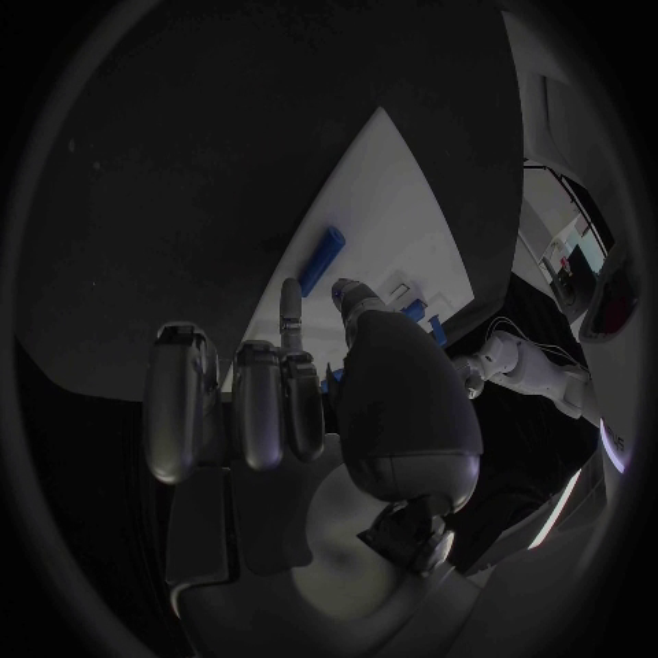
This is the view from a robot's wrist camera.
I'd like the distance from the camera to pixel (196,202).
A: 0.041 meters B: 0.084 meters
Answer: B
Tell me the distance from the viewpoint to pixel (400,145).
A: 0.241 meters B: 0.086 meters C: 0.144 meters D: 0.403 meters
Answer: B
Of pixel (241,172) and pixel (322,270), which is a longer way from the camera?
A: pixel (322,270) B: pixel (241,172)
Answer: A
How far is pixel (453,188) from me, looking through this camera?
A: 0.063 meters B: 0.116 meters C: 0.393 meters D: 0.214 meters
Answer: B
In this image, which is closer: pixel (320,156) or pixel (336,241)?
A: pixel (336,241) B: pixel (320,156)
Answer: B
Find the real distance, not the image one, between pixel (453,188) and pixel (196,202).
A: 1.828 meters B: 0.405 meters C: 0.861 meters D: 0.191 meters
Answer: D
